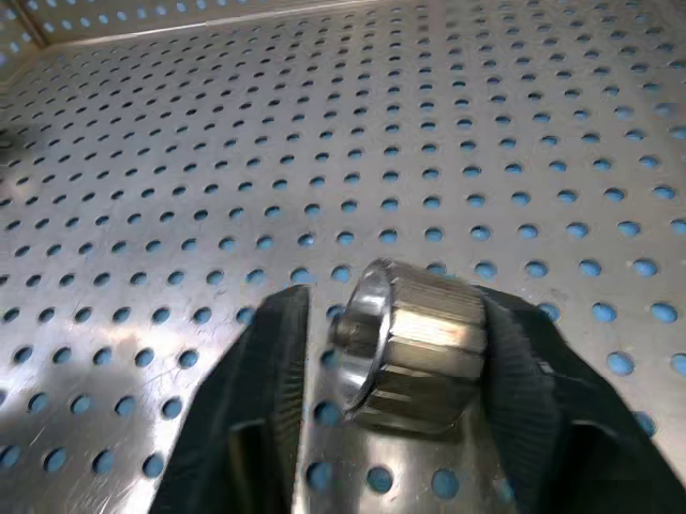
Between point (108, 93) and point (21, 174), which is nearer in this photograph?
point (21, 174)

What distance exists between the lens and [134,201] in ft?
0.62

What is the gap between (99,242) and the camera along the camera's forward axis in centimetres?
17.7

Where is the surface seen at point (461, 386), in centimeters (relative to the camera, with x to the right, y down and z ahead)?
(2.5, 2.7, 8.8)

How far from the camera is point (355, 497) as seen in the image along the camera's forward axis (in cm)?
10.1

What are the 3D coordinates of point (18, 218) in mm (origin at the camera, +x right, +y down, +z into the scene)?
(-152, -19, 198)

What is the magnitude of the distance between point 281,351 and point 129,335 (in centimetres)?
9.4

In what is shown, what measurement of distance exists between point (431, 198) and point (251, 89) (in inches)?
5.31

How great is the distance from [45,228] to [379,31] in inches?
8.14

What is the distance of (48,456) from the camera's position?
123mm

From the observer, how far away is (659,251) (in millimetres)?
129

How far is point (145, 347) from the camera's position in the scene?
0.464 feet

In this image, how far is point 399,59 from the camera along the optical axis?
0.23 metres

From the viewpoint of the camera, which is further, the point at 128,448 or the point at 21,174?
the point at 21,174

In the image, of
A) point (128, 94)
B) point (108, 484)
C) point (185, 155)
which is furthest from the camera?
point (128, 94)

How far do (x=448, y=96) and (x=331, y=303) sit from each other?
0.394 feet

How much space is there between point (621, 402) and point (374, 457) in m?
0.06

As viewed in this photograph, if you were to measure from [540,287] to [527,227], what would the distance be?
0.03 metres

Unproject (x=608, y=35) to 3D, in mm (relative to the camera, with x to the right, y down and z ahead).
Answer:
(131, -109, 205)

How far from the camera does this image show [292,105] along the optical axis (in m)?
0.22

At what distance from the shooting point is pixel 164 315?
148 mm

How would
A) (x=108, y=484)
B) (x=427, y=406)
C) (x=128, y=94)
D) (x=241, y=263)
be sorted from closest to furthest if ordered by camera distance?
(x=427, y=406), (x=108, y=484), (x=241, y=263), (x=128, y=94)
